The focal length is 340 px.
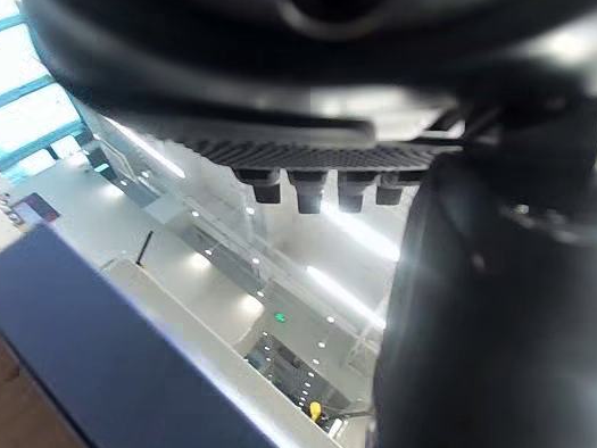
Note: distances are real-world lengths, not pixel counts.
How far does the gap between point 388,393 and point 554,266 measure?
0.035m

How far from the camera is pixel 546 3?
42 mm

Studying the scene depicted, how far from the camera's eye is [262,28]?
0.049m

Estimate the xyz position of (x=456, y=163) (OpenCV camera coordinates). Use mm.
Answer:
(26, -10, 53)

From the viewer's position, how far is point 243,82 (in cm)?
5.4

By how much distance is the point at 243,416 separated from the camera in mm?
100

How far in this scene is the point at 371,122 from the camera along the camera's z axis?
57 millimetres

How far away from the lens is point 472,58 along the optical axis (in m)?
0.047

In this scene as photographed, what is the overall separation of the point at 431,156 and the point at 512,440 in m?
0.050

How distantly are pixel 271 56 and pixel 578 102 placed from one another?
47mm

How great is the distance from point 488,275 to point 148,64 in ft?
0.195

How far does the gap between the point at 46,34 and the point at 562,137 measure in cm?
7.7

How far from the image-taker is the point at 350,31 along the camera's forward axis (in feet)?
0.158

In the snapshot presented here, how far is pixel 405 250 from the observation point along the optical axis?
0.060m

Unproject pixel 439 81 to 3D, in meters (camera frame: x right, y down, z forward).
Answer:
(0.021, -0.021, 0.049)

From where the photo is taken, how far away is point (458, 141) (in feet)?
0.192

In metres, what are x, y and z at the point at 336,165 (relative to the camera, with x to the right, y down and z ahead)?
(0.009, -0.014, 0.080)
